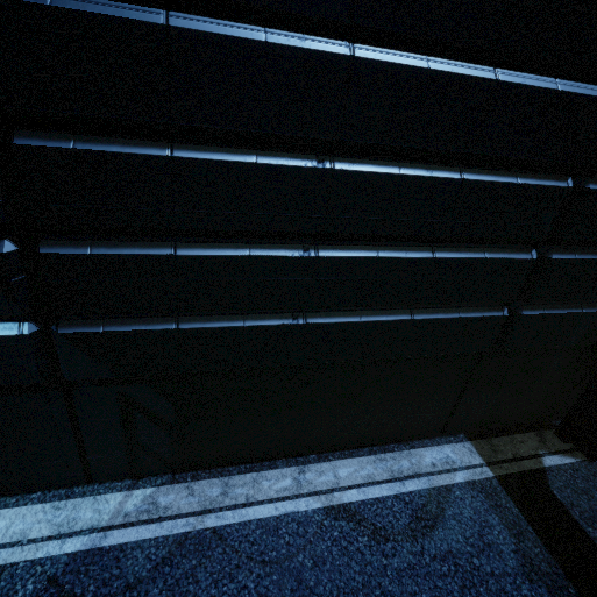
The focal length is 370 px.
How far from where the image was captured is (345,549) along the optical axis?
17.6 ft

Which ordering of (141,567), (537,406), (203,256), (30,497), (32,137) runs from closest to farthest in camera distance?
1. (32,137)
2. (203,256)
3. (141,567)
4. (30,497)
5. (537,406)

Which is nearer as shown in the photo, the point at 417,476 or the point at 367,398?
the point at 367,398

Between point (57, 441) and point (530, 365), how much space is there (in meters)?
7.48

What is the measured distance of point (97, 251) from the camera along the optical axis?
3.48m

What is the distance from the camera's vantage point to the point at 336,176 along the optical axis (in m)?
3.63

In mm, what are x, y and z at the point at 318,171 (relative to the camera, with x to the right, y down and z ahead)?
(191, -1235, 3562)

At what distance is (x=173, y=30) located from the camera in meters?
2.69

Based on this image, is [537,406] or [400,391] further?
[537,406]

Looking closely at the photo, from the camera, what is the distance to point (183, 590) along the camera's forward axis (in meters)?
4.72

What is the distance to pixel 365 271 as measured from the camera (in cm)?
437

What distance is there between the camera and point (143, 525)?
5.26m

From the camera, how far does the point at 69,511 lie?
5270 mm

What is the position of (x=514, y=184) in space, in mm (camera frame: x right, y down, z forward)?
(2454, -1301, 4200)

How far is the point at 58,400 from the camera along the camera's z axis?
4.59 metres

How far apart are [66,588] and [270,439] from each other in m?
3.00

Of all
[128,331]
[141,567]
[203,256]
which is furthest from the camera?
[141,567]

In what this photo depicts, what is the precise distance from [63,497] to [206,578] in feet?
7.78

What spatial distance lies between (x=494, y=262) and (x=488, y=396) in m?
3.19

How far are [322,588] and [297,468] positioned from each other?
1.66 metres

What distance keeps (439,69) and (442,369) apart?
14.4 ft

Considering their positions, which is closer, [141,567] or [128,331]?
[128,331]

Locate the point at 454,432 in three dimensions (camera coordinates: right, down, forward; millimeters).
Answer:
(2982, 2544, 7269)
